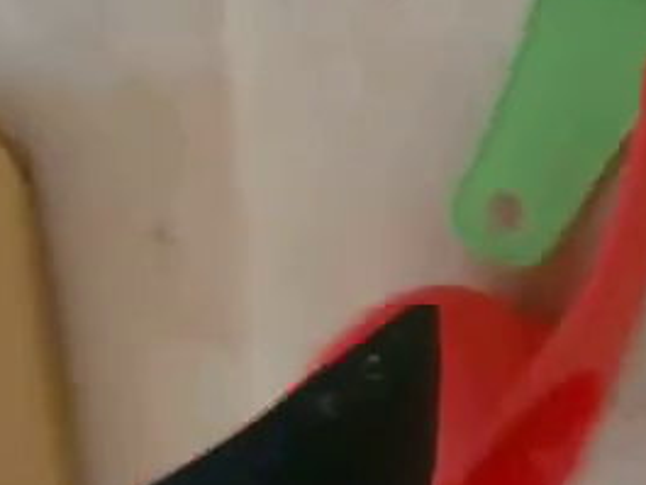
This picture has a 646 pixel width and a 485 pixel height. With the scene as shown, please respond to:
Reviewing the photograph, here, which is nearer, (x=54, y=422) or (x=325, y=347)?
(x=325, y=347)

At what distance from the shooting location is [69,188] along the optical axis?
28.7cm

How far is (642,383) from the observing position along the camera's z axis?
0.614 ft

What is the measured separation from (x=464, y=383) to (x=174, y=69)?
137 mm

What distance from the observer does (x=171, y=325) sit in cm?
27.7

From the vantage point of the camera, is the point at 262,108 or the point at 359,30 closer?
the point at 359,30

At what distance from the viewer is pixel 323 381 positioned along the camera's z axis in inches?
3.23

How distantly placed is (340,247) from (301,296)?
22 mm

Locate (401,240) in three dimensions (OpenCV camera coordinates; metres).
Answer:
(0.022, -0.001, 0.218)

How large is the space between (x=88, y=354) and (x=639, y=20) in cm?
22.4

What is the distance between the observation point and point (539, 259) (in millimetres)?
185

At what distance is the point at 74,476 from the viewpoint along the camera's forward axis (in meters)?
0.323

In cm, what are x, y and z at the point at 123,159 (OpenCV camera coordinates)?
(-6.1, -2.7, 27.0)

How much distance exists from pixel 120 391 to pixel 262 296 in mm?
78

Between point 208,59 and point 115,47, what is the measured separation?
0.036 metres

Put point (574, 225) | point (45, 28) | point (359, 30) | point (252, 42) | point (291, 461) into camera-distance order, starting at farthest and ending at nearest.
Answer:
1. point (45, 28)
2. point (252, 42)
3. point (359, 30)
4. point (574, 225)
5. point (291, 461)

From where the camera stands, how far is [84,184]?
283 millimetres

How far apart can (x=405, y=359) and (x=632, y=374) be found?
0.125 m

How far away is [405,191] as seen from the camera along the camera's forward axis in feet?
0.700

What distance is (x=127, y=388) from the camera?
296mm

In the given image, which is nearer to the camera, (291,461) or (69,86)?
(291,461)

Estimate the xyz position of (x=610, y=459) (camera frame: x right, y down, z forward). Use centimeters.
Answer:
(7.4, 5.7, 19.7)

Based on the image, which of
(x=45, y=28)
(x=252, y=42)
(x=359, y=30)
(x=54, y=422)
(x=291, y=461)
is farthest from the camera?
(x=54, y=422)
